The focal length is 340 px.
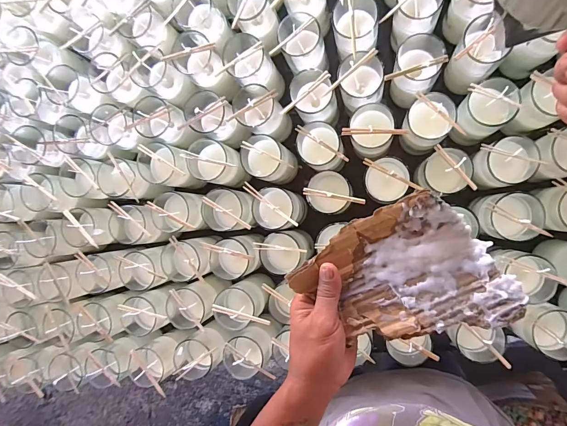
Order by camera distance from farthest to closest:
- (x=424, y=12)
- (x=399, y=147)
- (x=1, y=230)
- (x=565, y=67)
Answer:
(x=1, y=230) → (x=399, y=147) → (x=424, y=12) → (x=565, y=67)

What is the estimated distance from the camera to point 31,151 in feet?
2.032

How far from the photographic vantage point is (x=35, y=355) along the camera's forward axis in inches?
25.19

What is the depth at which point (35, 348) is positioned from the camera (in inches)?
25.14

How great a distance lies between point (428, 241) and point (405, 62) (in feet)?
1.097

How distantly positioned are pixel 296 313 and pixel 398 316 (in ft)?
0.323

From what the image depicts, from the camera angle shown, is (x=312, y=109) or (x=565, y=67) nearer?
(x=565, y=67)

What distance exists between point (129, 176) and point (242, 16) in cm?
31.3

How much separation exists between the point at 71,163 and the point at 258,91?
13.17 inches

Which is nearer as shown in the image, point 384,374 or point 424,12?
point 424,12

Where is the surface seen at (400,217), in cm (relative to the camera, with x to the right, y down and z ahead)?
(11.0, 0.4, 30.4)

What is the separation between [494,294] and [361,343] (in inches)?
10.80

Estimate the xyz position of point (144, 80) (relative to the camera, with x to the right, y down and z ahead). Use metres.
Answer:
(-0.237, -0.228, 0.609)

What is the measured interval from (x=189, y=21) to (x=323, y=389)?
592 millimetres

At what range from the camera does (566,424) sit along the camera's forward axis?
3.010 ft

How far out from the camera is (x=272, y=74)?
0.572 metres

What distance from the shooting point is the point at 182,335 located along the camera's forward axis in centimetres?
60.6

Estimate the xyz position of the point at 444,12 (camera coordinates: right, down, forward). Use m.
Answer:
(0.257, -0.316, 0.523)

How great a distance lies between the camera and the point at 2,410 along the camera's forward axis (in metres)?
1.548

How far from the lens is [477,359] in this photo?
1.466 feet

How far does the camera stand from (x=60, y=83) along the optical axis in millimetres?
645

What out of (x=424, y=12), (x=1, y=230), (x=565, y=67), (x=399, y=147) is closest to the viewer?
(x=565, y=67)

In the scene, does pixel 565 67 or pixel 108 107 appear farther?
pixel 108 107
